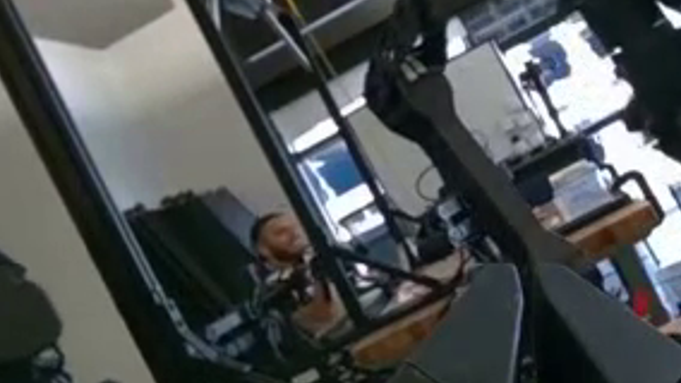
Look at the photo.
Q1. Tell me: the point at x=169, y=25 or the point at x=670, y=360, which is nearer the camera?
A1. the point at x=670, y=360

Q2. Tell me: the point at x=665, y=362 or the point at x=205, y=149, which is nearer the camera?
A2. the point at x=665, y=362

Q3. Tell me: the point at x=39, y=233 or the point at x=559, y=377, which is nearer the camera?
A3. the point at x=559, y=377

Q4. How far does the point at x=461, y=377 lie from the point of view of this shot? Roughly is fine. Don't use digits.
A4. seven centimetres

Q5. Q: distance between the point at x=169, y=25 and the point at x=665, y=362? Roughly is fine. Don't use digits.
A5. four hundred fifty centimetres

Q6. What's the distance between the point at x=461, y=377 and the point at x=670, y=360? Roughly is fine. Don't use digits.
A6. two centimetres

